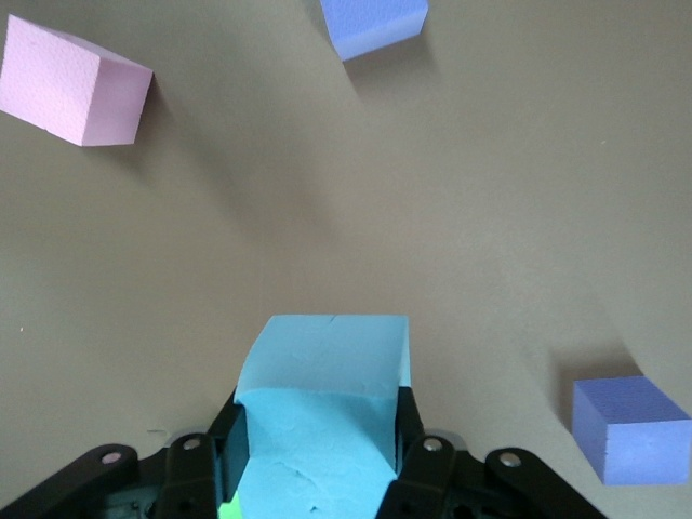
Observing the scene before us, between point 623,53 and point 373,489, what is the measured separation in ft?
1.078

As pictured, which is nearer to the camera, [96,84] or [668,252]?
[96,84]

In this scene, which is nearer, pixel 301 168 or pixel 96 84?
pixel 96 84

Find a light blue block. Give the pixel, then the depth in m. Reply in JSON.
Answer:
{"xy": [321, 401], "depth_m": 0.134}

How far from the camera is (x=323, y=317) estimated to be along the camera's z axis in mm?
178

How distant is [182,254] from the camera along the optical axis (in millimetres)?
363

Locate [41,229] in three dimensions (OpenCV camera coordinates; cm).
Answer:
(-27.3, -3.0, 36.8)

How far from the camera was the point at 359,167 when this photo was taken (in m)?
0.330

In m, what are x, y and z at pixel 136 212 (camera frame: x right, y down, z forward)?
(-0.181, -0.044, 0.356)

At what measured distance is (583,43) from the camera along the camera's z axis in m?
0.293

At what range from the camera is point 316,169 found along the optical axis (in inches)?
13.12

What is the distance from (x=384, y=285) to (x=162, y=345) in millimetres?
216

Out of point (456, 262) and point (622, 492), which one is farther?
point (622, 492)

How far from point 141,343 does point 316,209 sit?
213 millimetres

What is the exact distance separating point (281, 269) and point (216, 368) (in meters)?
0.120

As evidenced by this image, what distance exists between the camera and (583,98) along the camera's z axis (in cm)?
30.3

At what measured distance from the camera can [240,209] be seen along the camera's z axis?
1.140ft

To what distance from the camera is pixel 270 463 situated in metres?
0.142
